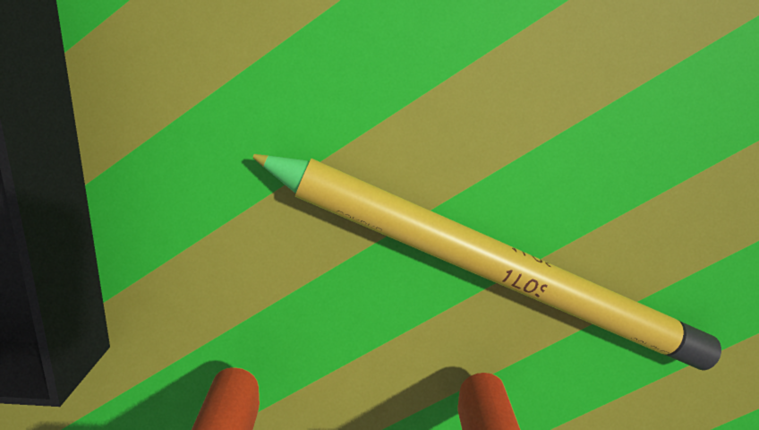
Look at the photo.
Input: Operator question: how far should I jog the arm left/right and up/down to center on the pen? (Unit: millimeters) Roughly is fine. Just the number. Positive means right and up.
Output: 34, 43
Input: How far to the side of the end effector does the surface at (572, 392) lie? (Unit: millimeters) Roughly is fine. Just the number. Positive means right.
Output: 64
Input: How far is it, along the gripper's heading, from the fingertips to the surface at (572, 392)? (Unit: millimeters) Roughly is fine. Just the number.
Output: 8
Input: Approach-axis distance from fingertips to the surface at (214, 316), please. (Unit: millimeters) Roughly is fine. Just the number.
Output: 11
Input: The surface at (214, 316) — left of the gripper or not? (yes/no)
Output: yes
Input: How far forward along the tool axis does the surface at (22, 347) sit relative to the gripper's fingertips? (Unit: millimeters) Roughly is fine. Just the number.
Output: 8
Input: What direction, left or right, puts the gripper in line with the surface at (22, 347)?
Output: left
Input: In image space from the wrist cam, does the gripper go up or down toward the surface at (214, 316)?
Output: up
